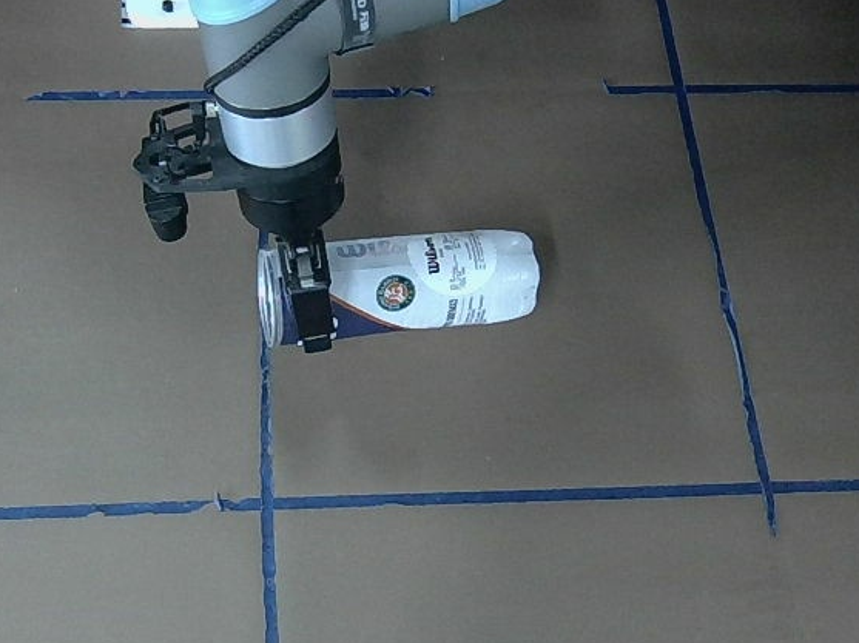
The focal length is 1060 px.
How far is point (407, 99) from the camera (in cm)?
100.2
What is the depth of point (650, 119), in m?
1.007
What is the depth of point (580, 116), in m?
1.004
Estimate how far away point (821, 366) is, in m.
0.907
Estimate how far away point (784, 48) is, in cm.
105.4
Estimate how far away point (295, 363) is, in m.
0.881
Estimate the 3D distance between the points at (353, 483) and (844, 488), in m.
0.396
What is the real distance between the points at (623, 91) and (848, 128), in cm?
21.6
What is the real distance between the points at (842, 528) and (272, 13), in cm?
60.0
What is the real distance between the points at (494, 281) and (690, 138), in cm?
31.8
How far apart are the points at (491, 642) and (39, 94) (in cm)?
62.9
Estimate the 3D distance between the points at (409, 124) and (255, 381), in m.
0.297
